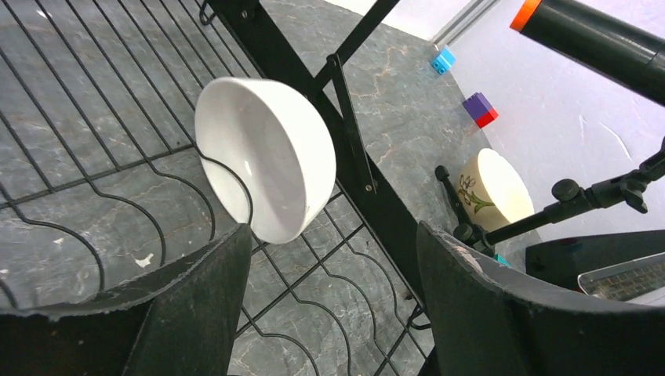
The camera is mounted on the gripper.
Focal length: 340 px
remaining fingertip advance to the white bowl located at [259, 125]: 0.11 m
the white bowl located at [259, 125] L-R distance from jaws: left by 0.05 m
